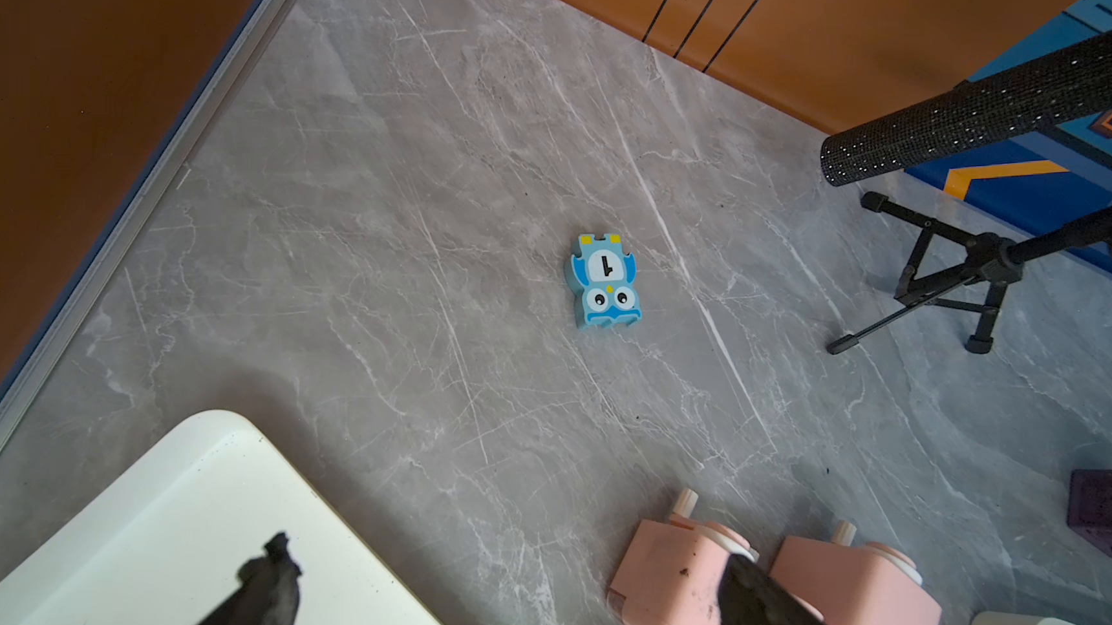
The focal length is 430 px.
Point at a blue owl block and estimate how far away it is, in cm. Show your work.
Position in the image: (601, 270)
Edges: (597, 239), (607, 326)
Apparent span = sqrt((607 - 597)^2 + (326 - 239)^2) = 88 px
Real span: about 6.6 cm
Distance from the camera = focal length * real span / apparent span = 430 * 6.6 / 88 = 32.2 cm
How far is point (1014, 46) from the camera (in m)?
0.373
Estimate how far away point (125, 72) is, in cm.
31.0
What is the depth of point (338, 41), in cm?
36.5
